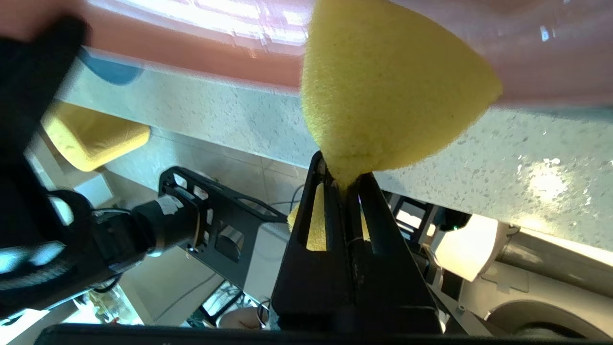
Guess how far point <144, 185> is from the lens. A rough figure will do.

2556 mm

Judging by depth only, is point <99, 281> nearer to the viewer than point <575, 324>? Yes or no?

yes

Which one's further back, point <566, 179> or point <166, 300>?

point <166, 300>

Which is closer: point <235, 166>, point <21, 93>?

point <21, 93>

